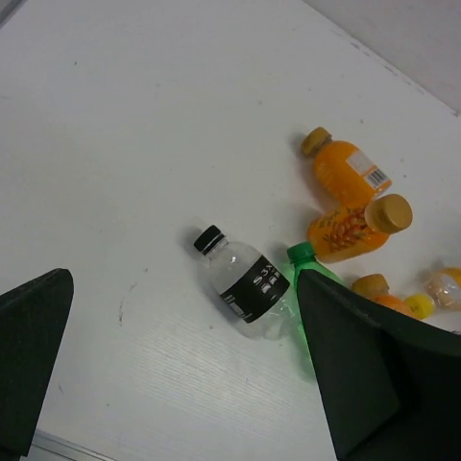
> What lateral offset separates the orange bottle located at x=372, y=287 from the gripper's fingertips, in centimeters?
21.4 centimeters to the right, more or less.
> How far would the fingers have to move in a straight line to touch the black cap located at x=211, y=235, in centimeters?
Around 24.1 centimeters, I'd say.
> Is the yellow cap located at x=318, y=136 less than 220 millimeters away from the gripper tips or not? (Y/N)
N.
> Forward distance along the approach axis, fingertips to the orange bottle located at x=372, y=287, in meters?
Close to 0.153 meters.
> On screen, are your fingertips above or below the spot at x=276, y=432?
The fingertips appear above the spot at x=276, y=432 in the image.
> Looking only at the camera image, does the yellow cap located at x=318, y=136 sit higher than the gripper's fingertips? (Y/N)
Y.
